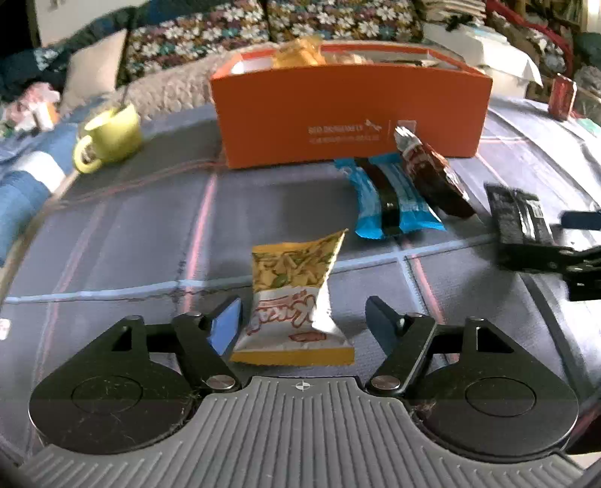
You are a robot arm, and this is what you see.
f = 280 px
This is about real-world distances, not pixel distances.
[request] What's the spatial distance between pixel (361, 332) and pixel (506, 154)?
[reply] 31.2 centimeters
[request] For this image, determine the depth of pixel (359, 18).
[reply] 101.7 centimeters
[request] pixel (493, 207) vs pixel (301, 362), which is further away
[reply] Pixel (493, 207)
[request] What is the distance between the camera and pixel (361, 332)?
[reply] 15.5 centimeters
